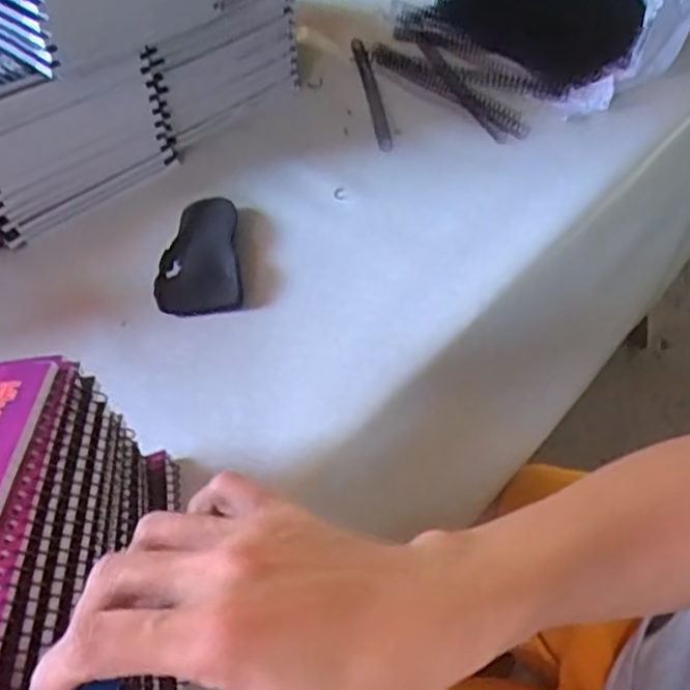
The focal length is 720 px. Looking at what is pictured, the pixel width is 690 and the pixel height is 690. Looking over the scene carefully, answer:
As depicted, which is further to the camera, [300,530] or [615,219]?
[615,219]

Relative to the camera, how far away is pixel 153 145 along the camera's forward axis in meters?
0.610

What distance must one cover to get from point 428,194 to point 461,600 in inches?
15.37

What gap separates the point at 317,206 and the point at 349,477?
0.809 ft

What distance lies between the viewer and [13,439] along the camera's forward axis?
29.7 cm

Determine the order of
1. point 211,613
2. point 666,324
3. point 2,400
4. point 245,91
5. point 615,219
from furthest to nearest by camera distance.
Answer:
point 666,324, point 245,91, point 615,219, point 2,400, point 211,613

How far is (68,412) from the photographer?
0.320 metres

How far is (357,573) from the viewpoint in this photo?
0.782 feet

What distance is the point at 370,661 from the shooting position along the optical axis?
0.221 meters

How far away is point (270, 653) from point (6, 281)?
17.13 inches

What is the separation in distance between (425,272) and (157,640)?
0.343 meters

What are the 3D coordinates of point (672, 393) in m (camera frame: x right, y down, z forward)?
(0.656, 0.096, 1.445)

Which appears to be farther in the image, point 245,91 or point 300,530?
point 245,91

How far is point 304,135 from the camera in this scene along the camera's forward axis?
666 mm

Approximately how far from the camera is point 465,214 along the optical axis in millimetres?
552

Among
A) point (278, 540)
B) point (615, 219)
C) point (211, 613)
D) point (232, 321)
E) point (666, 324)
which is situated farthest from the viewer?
point (666, 324)

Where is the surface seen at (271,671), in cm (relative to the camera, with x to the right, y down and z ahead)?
(-2.2, 9.6, 21.3)

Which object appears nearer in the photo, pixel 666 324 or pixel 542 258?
pixel 542 258

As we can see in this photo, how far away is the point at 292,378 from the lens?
455mm

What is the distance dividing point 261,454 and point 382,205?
0.775 ft

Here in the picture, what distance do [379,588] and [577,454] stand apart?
1180mm

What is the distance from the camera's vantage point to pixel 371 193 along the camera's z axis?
580 millimetres

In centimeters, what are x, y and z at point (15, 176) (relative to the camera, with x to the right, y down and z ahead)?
(-25.0, -12.7, 54.7)
